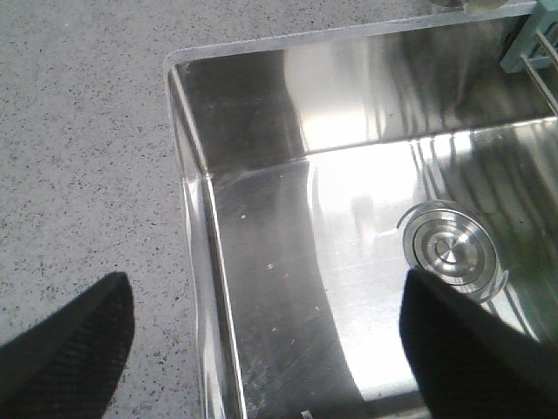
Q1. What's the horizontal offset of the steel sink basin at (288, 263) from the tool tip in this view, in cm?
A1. Right: 3.2 cm

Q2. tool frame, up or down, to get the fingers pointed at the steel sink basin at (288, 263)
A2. Down

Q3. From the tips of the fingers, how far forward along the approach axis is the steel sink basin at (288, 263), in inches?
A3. 13.5 in

